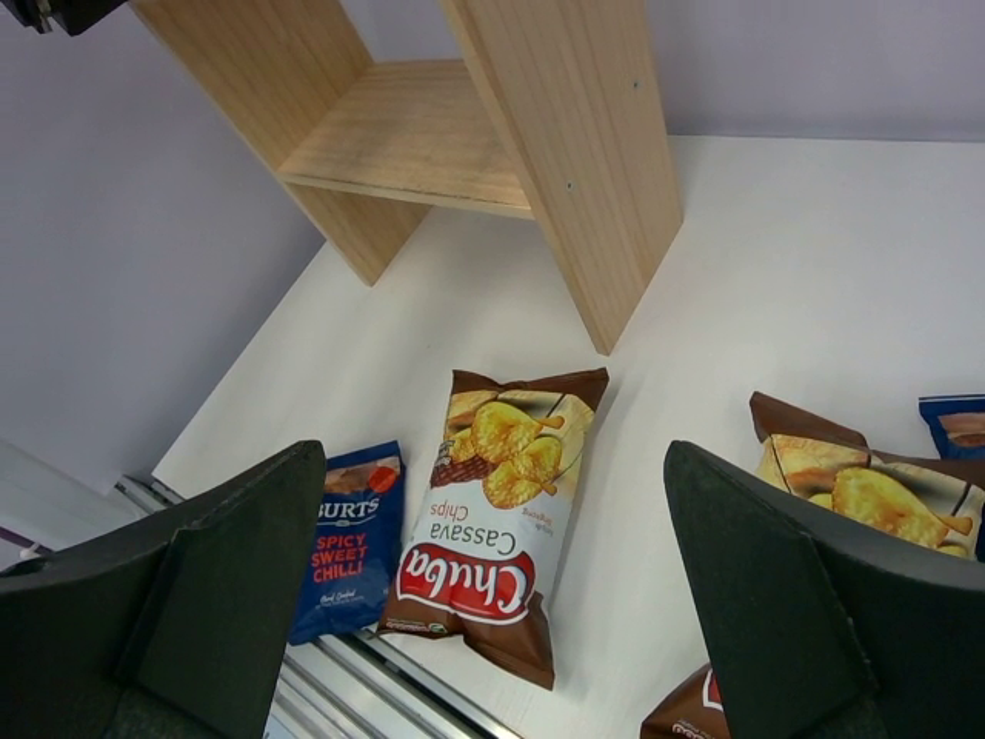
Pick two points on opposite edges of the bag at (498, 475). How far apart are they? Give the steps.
True size ≈ 23.7 cm
Edges: (468, 644), (515, 382)
Apparent size = √((515 - 468)² + (644 - 382)²) = 266 px
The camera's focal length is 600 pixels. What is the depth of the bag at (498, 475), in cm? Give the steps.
Distance = focal length · true size / apparent size = 600 · 23.7 / 266 = 53.5 cm
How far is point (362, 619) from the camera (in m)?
0.574
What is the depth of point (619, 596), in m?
0.514
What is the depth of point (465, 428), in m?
0.576
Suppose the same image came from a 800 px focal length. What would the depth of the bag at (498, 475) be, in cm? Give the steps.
Distance = focal length · true size / apparent size = 800 · 23.7 / 266 = 71.3 cm
